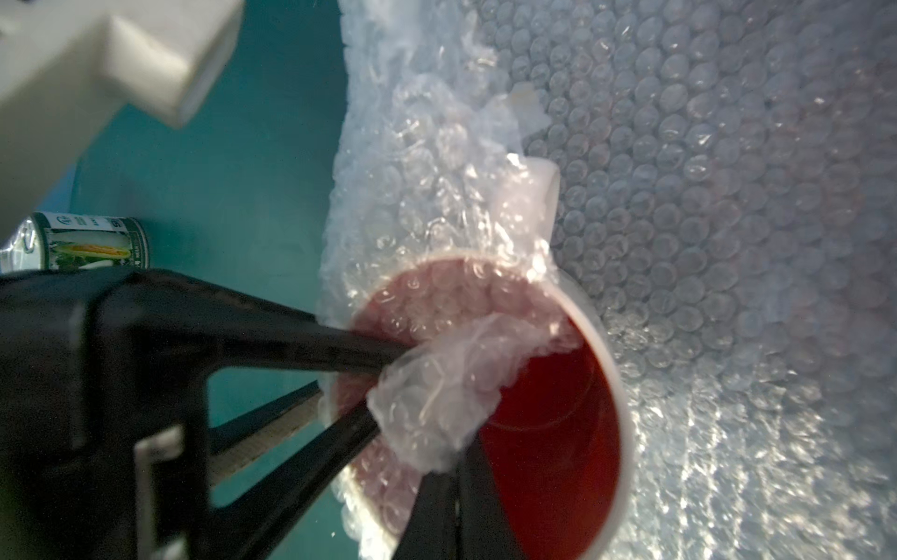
1. What's the approach distance from the fingertips to the bubble wrap located at column 717, row 138, in centimeters? Format: JSON
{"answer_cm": 6.9}
2. Checking alignment with the bubble wrap located at column 717, row 138: does the arm go left or right? Format: JSON
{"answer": "right"}
3. how far up or down should you move the gripper, in its own frame, to line up on the bubble wrap located at column 717, row 138, in centimeters? Format: JSON Use signs: + is down.
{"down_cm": -7.5}
